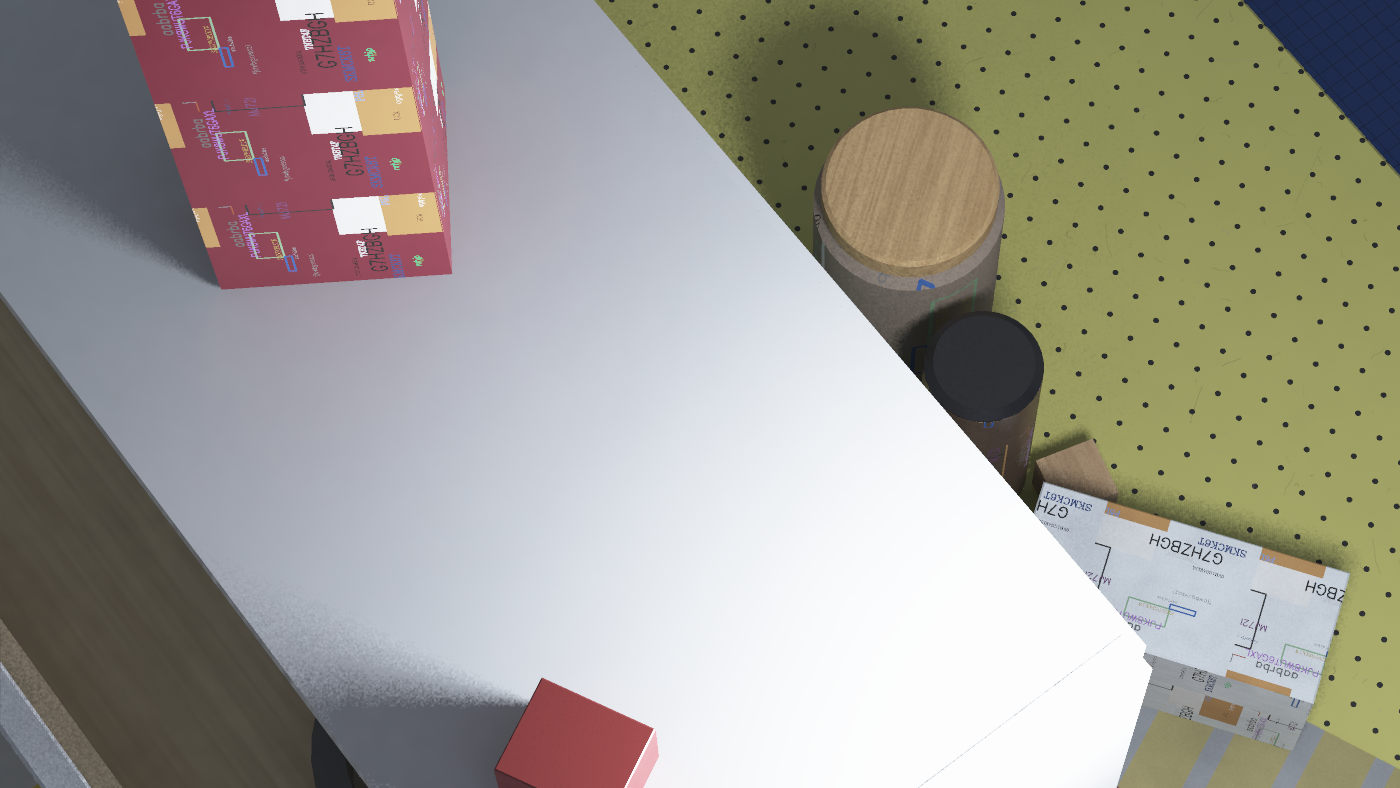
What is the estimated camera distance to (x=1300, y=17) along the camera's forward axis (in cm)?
245.4

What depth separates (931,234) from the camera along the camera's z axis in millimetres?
1569

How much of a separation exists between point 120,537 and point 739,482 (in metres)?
0.237

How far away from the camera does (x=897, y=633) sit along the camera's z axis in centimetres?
108.3

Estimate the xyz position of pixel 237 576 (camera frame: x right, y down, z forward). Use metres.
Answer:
(-0.142, 0.056, 1.095)

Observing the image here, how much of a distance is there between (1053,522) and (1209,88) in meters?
0.283

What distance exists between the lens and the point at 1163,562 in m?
1.589

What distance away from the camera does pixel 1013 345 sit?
5.144ft

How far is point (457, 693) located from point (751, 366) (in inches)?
5.49

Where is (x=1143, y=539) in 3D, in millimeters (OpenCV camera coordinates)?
(199, 65, 1594)

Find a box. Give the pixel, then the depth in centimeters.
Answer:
(1207, 613), 158.0 centimeters

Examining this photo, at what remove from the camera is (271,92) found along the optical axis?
3.315 ft

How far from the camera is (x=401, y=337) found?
3.690ft

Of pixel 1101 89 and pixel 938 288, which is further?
pixel 1101 89

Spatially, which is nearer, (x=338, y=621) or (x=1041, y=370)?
(x=338, y=621)

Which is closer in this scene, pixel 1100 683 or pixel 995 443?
pixel 1100 683

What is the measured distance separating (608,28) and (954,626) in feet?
0.765

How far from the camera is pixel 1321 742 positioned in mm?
1632
